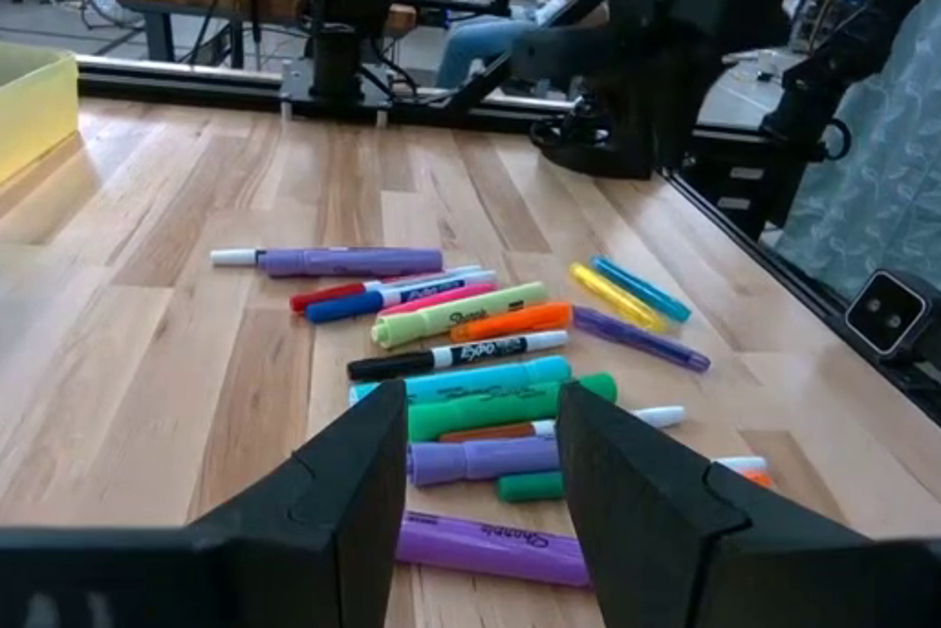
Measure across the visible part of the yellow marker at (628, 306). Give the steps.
True span ≈ 8.3 cm
Edge pixels: (569, 267), (664, 330)
Apparent span = √((664 - 569)² + (330 - 267)²) = 114 px
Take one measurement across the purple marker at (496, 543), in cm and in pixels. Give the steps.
True span ≈ 1.8 cm
Edge pixels: (491, 573), (499, 526)
Apparent span = √((499 - 491)² + (573 - 526)²) = 48 px
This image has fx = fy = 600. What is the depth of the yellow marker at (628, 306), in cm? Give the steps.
Depth = focal length × true span / apparent span = 600 × 8.3 / 114 = 43.7 cm
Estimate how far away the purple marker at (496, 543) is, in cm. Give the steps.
Depth = focal length × true span / apparent span = 600 × 1.8 / 48 = 22.5 cm
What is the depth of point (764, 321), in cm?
42.6
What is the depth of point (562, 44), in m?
0.34
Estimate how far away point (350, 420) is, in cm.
8.6
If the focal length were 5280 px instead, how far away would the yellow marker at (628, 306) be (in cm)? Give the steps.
Depth = focal length × true span / apparent span = 5280 × 8.3 / 114 = 384.4 cm
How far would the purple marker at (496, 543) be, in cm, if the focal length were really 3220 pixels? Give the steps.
Depth = focal length × true span / apparent span = 3220 × 1.8 / 48 = 120.8 cm
